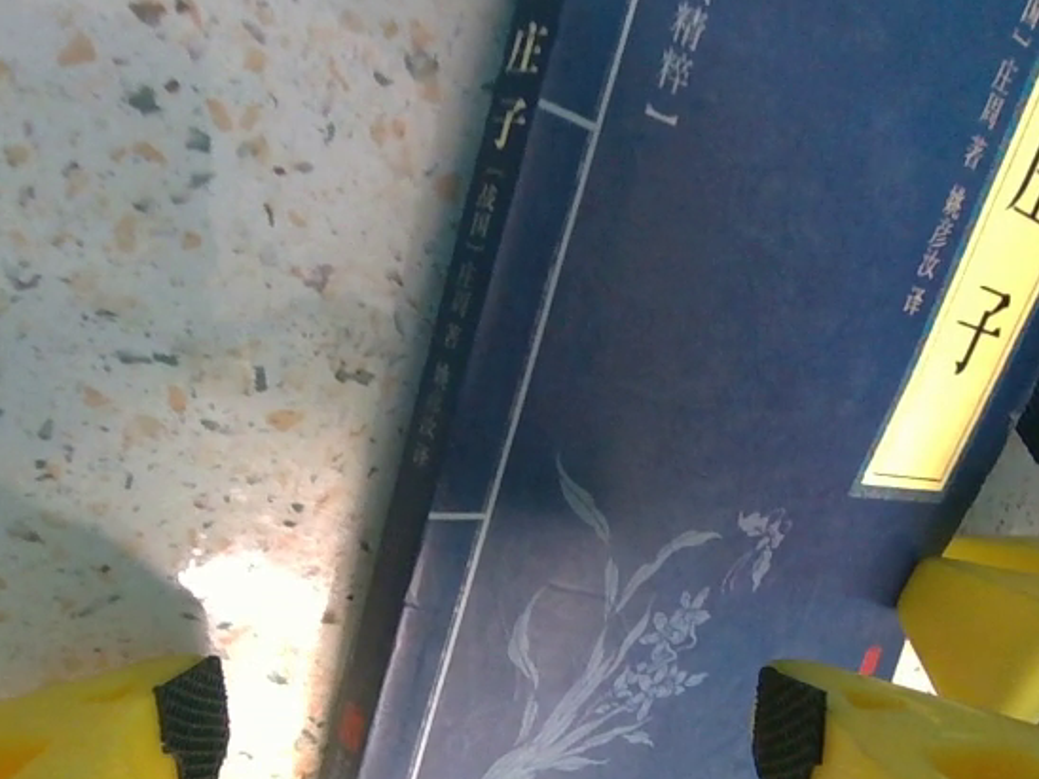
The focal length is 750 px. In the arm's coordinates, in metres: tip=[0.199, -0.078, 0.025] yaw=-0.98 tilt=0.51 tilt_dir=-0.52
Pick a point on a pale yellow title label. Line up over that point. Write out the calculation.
Pale yellow title label: pixel (1028, 215)
Going straight down, the gripper lands at: (440, 648)
Gap right in the image ≈ 0.121 m
Gap up in the image ≈ 0.061 m
Image right, in the arm's axes = (cos(yaw), sin(yaw)) = (cos(-0.98), sin(-0.98)) = (0.557, -0.830)
Image up, in the arm's axes = (-sin(yaw), cos(yaw)) = (0.830, 0.557)
Move = gap right × image right + gap up × image up = 0.121 × (0.557, -0.830) + 0.061 × (0.830, 0.557) = (0.118, -0.066) m
Target = tip + move = (0.199, -0.078) + (0.118, -0.066) = (0.317, -0.144) m
Distance to move = √(0.118² + (-0.066)²) = 0.135 m
Lined up to begin with (within 0.02 m)? 0.135 ≥ 0.02, so no
